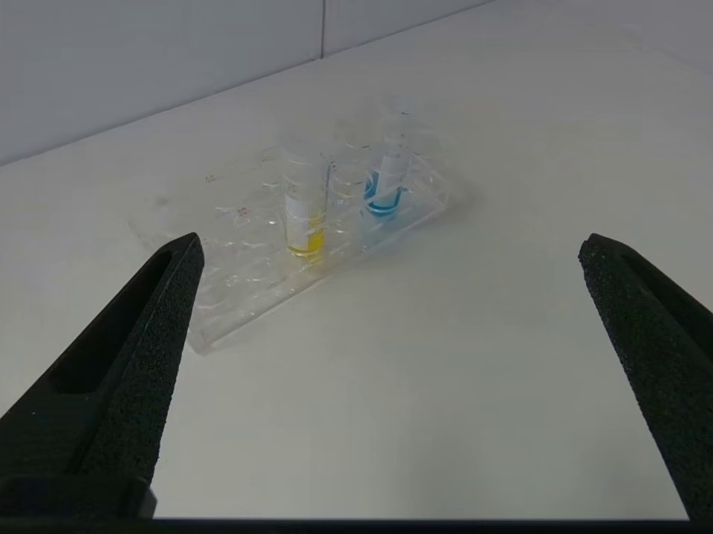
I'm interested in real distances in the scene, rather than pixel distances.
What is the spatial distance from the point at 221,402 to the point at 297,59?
40.0 centimetres

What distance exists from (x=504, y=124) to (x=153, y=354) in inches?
19.98

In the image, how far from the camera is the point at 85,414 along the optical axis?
68 millimetres

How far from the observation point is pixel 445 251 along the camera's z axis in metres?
0.40

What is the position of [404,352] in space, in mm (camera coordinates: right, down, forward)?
(34, 61, 340)

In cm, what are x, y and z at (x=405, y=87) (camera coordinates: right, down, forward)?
(5.6, -20.4, 54.4)

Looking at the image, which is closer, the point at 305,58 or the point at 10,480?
the point at 10,480

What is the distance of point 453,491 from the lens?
0.29 meters

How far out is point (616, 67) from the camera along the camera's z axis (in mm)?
629

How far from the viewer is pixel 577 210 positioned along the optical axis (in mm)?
450

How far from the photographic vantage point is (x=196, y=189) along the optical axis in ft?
1.36

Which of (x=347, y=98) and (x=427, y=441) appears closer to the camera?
(x=427, y=441)

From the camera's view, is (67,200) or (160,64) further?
(160,64)

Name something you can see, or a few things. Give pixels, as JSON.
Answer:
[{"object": "clear rack", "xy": [230, 312]}]

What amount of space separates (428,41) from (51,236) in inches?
19.26

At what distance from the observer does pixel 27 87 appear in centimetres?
37.9

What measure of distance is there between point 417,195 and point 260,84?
22.2 cm

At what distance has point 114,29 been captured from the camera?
39.4 cm
